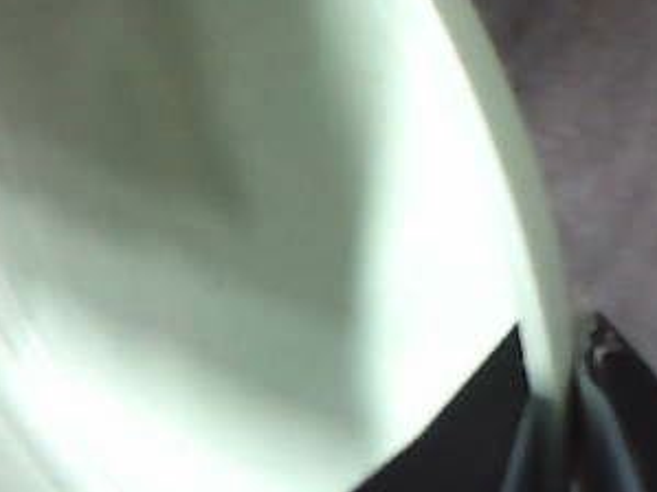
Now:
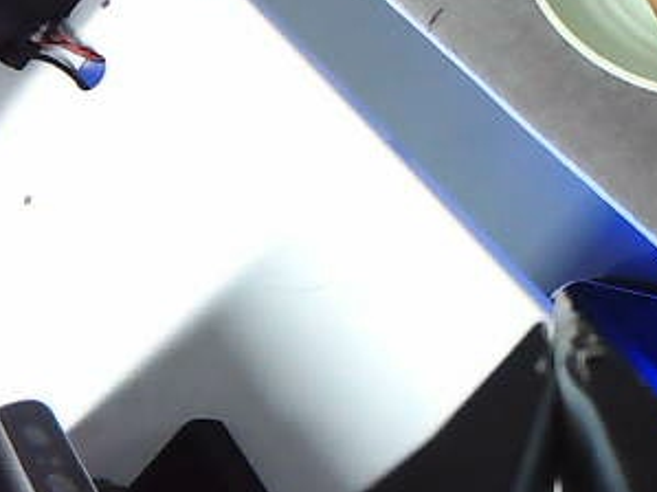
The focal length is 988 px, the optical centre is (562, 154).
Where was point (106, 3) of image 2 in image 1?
out of view
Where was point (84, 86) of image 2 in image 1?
out of view
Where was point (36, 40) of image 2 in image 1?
out of view
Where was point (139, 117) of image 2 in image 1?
out of view
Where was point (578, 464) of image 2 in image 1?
on the gripper
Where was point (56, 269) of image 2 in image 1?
out of view
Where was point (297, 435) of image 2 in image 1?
out of view
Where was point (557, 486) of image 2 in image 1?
on the gripper
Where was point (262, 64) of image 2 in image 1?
out of view
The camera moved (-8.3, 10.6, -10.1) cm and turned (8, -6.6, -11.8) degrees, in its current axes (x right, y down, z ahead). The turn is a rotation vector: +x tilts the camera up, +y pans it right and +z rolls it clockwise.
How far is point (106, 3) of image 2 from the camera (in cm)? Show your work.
Same point in image 1: out of view, so can't triangulate
Estimated depth ≈ 50.3 cm
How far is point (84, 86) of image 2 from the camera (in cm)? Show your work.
Same point in image 1: out of view, so can't triangulate
Estimated depth ≈ 48.9 cm
